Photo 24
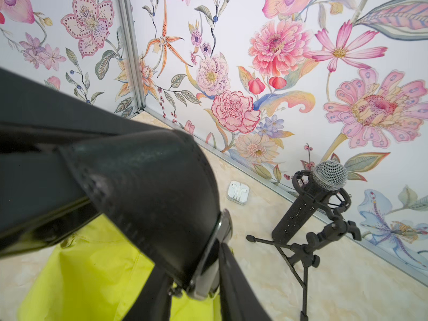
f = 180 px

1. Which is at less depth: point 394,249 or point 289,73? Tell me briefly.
Looks like point 289,73.
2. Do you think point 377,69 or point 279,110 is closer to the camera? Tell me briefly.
It looks like point 377,69 is nearer.
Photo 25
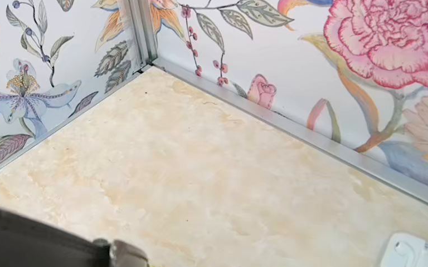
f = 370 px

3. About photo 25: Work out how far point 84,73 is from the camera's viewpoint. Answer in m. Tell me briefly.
It's about 0.727 m away.
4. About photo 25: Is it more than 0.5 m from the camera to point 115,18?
Yes.
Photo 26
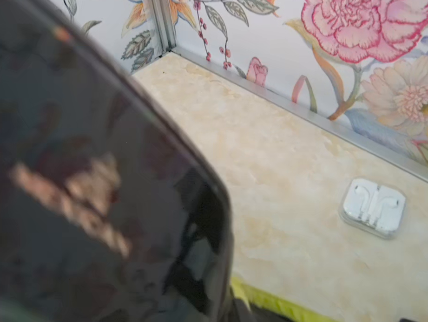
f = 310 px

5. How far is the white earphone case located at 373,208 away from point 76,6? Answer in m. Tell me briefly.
Estimated: 0.608 m.
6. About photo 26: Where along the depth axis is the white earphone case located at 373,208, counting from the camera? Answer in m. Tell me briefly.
Estimated at 0.379 m.
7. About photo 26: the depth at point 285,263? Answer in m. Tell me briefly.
0.361 m.
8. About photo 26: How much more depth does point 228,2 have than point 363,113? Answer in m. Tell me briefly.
0.079 m, approximately.
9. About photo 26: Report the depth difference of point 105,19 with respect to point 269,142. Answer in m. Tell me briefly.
0.157 m.
